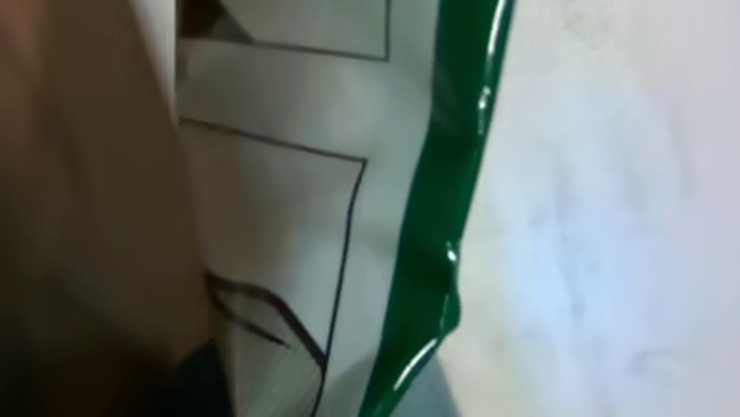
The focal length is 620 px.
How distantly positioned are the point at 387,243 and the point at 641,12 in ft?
0.576

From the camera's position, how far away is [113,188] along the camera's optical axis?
0.686 feet

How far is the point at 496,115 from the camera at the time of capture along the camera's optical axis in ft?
0.767

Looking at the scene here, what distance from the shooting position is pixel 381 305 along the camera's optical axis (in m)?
0.071

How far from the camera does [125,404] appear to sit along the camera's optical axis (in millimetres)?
201

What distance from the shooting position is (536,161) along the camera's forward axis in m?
0.236

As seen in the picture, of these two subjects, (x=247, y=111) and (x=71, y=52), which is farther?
(x=71, y=52)

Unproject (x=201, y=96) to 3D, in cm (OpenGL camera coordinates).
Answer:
(-2.1, 1.4, -7.4)

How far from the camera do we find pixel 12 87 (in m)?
0.173

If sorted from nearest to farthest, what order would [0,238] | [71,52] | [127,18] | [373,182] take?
[373,182], [0,238], [71,52], [127,18]

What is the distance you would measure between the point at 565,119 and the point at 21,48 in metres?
0.183

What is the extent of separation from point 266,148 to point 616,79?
17.9 centimetres

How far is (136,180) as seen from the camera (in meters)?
0.222

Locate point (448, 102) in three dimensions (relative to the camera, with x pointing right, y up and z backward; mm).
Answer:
(8, 12, -69)

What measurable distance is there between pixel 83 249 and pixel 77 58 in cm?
6.6

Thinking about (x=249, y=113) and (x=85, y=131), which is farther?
(x=85, y=131)

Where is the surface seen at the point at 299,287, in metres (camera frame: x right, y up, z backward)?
(-0.008, -0.009, -0.072)

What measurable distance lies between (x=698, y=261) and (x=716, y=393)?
58 mm

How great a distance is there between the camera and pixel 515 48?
0.729ft

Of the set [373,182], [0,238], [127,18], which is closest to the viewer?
[373,182]

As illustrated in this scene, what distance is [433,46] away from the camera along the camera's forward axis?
0.067 meters

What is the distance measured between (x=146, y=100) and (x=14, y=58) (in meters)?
0.061

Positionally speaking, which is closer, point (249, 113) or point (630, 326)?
point (249, 113)
